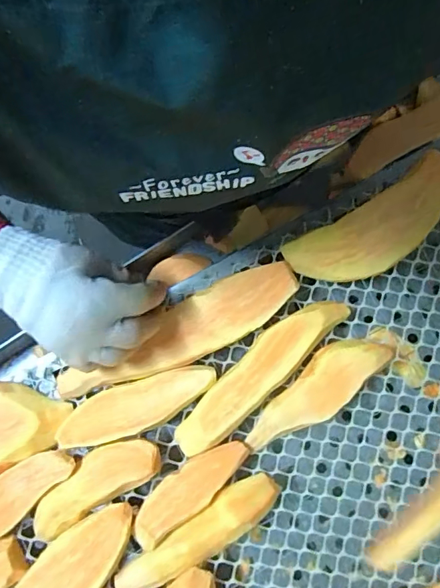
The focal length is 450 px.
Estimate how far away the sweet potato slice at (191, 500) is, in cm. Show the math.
Opposite edges: (134, 535), (246, 446)
Real size ≈ 13.2 cm
Size in the image = √((246 − 134)² + (535 − 446)²) = 143 px
Depth = focal length × real size / size in the image = 450 × 13.2 / 143 = 41.5 cm
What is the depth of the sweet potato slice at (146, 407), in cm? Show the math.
Opposite edges: (58, 430), (213, 384)
Real size ≈ 15.4 cm
Size in the image = √((213 − 58)² + (430 − 384)²) = 162 px
Depth = focal length × real size / size in the image = 450 × 15.4 / 162 = 42.8 cm
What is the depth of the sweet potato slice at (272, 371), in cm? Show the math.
Opposite edges: (330, 302), (183, 454)
Real size ≈ 20.2 cm
Size in the image = √((330 − 183)² + (454 − 302)²) = 211 px
Depth = focal length × real size / size in the image = 450 × 20.2 / 211 = 43.1 cm
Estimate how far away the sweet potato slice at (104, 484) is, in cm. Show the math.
Opposite edges: (33, 525), (157, 447)
Real size ≈ 13.8 cm
Size in the image = √((157 − 33)² + (525 − 447)²) = 146 px
Depth = focal length × real size / size in the image = 450 × 13.8 / 146 = 42.5 cm
